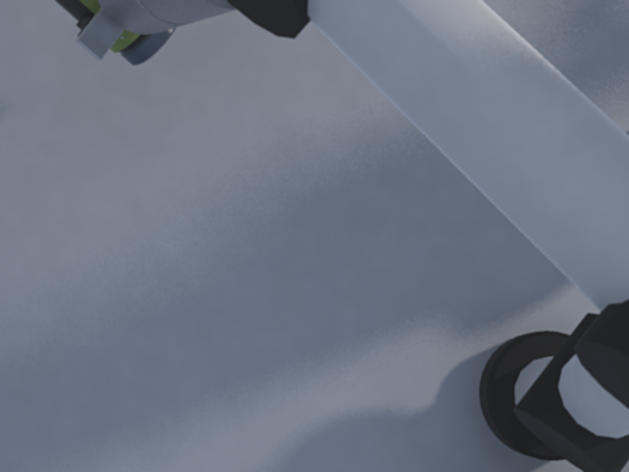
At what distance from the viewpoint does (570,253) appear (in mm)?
374

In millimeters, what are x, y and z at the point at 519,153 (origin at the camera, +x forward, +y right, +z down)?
(373, 91, -37)

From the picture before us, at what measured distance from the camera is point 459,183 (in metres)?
0.79

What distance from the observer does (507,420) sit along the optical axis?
722 millimetres

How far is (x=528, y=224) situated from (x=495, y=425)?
0.38m

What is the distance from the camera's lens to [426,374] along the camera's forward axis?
29.95 inches

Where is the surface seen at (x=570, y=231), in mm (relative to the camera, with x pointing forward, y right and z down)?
(370, 113, -2)

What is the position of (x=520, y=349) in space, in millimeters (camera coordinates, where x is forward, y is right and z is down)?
(734, 180, 99)

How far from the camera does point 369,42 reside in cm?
40.2

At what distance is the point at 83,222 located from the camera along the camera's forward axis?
769 mm

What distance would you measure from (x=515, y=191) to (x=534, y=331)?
1.278 feet

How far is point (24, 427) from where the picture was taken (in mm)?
735

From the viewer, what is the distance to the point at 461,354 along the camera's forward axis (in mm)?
765

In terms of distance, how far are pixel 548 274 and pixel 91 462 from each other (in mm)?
448

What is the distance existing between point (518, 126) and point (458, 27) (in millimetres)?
55

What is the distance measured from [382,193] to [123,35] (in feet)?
0.92

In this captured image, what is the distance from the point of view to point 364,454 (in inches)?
29.36
